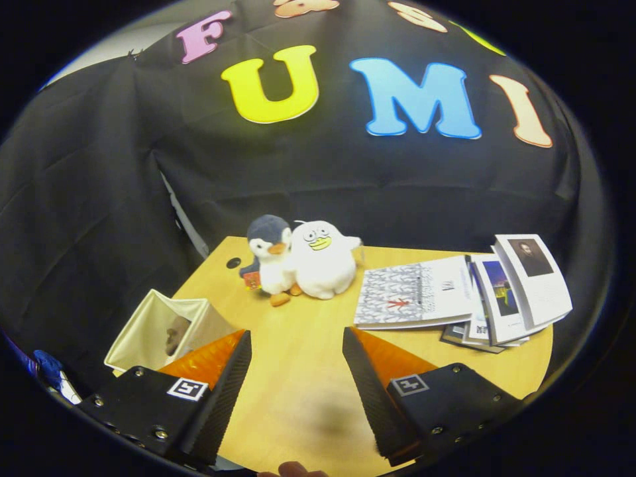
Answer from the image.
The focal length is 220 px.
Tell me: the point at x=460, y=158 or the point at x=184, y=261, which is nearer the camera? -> point at x=460, y=158
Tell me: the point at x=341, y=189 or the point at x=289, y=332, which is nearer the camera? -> point at x=289, y=332
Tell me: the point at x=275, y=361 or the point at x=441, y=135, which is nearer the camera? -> point at x=275, y=361
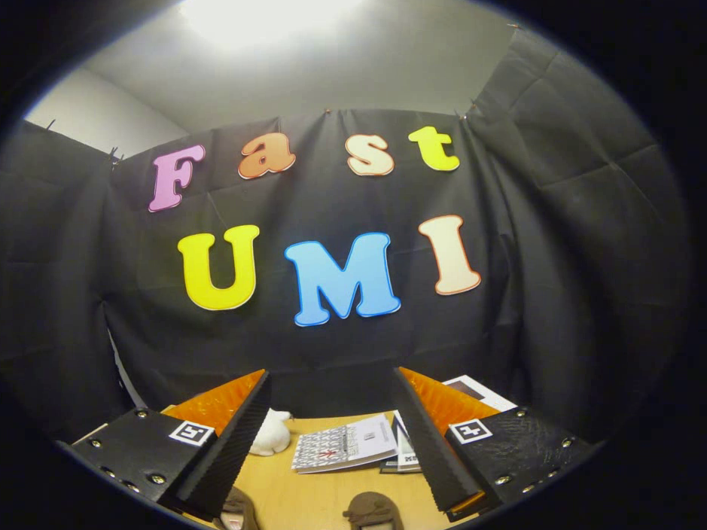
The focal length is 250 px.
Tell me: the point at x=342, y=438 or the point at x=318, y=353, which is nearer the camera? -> point at x=342, y=438
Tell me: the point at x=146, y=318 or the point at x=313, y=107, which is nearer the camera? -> point at x=146, y=318
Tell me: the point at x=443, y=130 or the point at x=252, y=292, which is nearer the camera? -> point at x=252, y=292
